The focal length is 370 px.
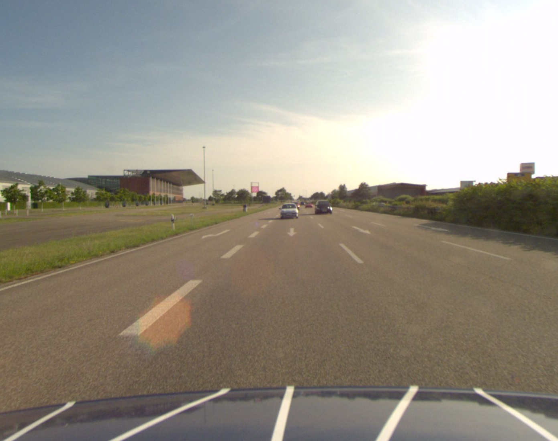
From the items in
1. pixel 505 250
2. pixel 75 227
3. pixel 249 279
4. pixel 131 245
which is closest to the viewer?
pixel 249 279

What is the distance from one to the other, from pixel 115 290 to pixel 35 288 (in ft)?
6.31

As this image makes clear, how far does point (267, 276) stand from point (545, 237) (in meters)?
11.4

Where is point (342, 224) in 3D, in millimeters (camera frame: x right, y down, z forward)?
(4314, 219, 24577)

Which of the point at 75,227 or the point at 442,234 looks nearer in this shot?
the point at 442,234

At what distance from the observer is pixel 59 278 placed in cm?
905

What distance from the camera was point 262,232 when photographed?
1963 cm

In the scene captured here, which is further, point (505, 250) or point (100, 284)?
point (505, 250)

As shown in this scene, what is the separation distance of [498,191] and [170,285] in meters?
15.8

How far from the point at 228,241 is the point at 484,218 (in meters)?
12.8

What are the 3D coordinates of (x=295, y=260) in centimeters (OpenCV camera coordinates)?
(47, 110, 1030)

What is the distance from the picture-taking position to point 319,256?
35.4ft

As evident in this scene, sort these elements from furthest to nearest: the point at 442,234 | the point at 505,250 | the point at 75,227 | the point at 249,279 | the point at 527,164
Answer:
the point at 527,164 → the point at 75,227 → the point at 442,234 → the point at 505,250 → the point at 249,279

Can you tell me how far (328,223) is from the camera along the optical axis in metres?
25.3

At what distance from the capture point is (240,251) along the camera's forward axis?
12.5 m

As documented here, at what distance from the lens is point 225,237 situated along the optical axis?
58.6 ft

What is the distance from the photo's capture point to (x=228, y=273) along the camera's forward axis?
8.88 metres

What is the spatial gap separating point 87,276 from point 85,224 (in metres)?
36.3

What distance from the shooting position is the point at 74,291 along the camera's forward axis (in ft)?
24.9

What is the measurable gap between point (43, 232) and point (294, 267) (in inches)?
1238

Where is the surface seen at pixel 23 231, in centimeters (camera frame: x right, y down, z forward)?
(-2218, 94, 3264)

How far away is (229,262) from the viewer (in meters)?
10.3
